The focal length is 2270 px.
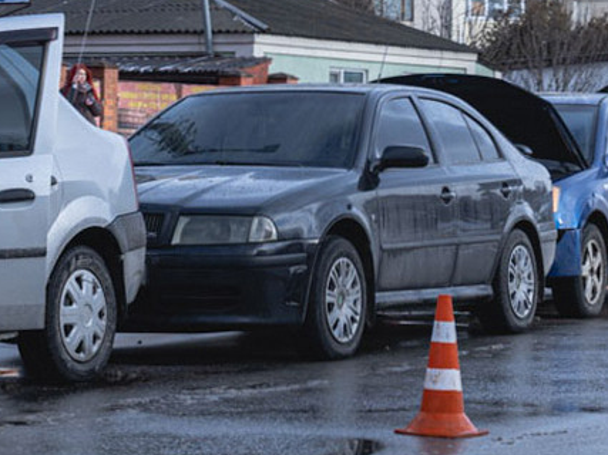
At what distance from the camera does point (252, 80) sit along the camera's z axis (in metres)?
39.7

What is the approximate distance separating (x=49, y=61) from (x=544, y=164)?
6.52m

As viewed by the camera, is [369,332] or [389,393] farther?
[369,332]

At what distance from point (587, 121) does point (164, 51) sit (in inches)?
1210

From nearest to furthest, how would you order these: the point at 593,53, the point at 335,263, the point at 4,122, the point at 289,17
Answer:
the point at 4,122
the point at 335,263
the point at 289,17
the point at 593,53

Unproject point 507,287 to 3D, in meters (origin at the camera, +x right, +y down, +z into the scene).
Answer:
(1.28, 0.38, 14.54)

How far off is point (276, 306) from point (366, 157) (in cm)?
136

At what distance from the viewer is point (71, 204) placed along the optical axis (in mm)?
10609

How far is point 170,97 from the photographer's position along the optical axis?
3758 cm

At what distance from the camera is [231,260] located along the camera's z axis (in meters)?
12.1

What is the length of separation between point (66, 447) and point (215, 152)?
475 centimetres

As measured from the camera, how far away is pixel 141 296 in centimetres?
1230

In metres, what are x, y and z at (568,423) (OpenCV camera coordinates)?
(1.14, 0.85, 10.00)

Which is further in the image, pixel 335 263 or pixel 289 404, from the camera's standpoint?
pixel 335 263

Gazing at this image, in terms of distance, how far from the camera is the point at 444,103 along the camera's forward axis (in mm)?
14436

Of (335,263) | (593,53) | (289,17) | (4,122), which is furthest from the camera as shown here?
(593,53)

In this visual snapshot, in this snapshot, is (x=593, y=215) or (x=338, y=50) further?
(x=338, y=50)

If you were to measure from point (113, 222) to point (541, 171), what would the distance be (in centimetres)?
492

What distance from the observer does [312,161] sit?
13.1 meters

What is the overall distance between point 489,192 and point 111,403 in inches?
177

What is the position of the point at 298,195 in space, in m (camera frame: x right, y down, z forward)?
(-0.03, -0.17, 12.35)

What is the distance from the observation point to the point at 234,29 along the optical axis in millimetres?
46431

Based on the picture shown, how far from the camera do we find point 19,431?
366 inches
